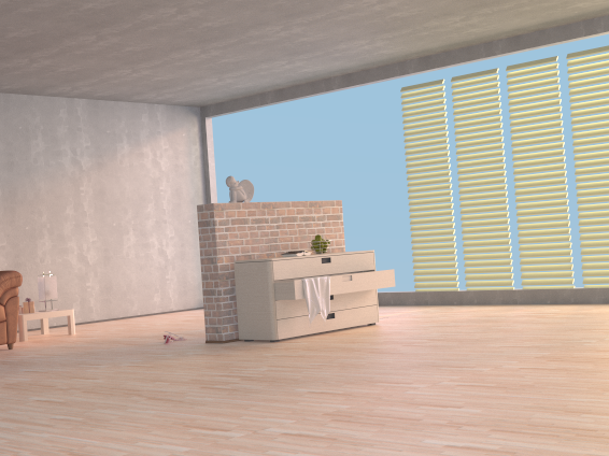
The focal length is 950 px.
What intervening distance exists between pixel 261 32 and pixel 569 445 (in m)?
5.59

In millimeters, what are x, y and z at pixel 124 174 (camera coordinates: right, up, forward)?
(-2040, 607, 11078)

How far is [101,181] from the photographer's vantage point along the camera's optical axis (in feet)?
35.7

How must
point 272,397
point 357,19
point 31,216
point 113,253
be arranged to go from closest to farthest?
point 272,397 < point 357,19 < point 31,216 < point 113,253

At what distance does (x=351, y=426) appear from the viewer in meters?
3.63

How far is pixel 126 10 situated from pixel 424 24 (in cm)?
247

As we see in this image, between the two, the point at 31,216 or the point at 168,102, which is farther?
the point at 168,102

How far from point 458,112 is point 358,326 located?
258 centimetres

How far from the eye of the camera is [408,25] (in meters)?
7.95

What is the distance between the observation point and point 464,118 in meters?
9.10

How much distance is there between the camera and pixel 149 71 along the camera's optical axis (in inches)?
369

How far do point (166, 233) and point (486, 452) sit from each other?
872 centimetres

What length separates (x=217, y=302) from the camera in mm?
7262

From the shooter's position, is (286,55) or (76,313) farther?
(76,313)

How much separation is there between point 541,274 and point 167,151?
16.4 feet

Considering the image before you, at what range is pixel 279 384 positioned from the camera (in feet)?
16.0

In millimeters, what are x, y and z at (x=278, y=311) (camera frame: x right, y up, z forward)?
(-189, -610, 7026)

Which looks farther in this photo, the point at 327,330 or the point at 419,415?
the point at 327,330

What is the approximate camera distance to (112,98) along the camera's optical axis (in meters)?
10.8

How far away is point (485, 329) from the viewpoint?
6.74 m

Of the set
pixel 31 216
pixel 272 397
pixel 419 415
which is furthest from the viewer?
pixel 31 216

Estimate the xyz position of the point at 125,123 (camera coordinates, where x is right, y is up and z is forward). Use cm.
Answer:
(-204, 120, 1113)

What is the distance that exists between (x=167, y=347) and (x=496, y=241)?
338cm
